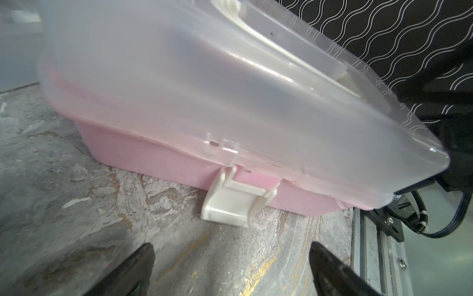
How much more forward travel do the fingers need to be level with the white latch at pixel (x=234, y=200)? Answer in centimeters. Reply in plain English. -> Roughly 3.9cm ahead of the tips.
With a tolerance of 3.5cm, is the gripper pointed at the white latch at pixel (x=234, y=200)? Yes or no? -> yes
